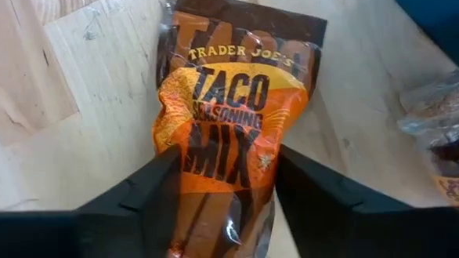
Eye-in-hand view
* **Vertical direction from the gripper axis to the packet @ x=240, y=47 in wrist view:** up
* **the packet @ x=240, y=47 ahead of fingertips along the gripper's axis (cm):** 1.0
